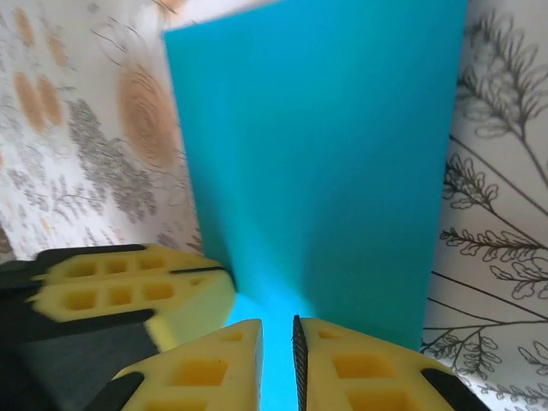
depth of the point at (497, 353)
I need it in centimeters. around 7.6 cm
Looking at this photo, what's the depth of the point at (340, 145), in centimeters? around 8.3 cm
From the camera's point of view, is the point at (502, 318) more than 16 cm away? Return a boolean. false
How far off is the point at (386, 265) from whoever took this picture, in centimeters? around 8.6 cm
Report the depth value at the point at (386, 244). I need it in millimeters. around 84 mm
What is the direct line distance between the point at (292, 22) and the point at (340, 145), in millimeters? around 31 mm
